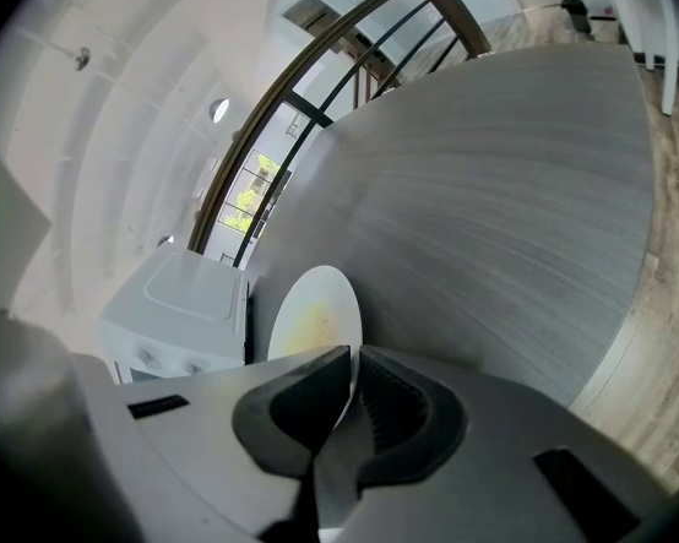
the plate at [322, 289] camera distance	0.166 m
the spot at [357, 213] distance to camera	0.196 m
nearest pick (the spot at [402, 228], the spot at [379, 147])	the spot at [402, 228]
the spot at [515, 345] depth from viewpoint	0.059 m
direct distance the spot at [322, 261]–the plate at [322, 289]	0.061 m
the spot at [510, 318] camera distance	0.065 m
estimated depth of the spot at [521, 300]	0.062 m
